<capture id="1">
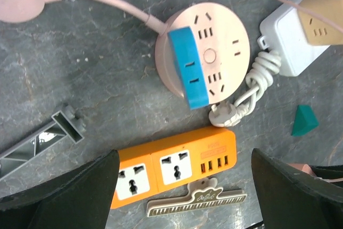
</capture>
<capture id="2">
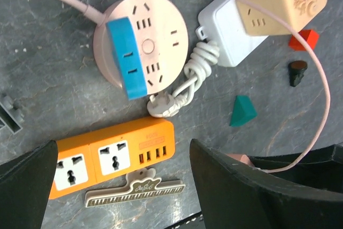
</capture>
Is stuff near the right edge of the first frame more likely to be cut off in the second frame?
no

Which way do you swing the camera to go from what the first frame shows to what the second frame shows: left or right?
right

